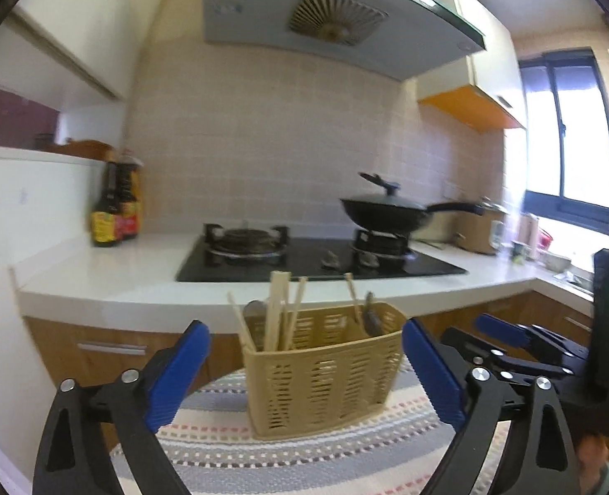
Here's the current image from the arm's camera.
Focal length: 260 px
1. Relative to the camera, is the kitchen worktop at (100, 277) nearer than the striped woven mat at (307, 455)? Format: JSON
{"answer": false}
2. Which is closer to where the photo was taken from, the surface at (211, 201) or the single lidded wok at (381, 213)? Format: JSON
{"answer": "single lidded wok at (381, 213)"}
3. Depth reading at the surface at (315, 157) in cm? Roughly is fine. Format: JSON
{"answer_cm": 93}
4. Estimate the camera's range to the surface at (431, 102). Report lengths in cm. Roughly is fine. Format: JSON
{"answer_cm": 96}
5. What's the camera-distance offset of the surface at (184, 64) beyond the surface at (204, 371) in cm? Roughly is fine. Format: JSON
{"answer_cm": 32}
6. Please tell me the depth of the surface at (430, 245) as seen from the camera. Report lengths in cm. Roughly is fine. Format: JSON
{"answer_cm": 100}
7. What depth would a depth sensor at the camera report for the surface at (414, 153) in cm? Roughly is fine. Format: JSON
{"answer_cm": 105}
